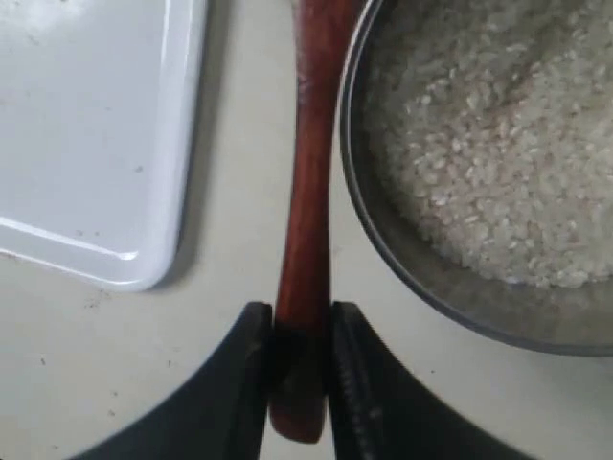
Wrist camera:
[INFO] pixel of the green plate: No green plate visible.
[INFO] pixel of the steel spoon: Steel spoon not visible.
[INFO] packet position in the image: No packet in view.
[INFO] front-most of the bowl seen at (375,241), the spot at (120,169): The bowl seen at (375,241).
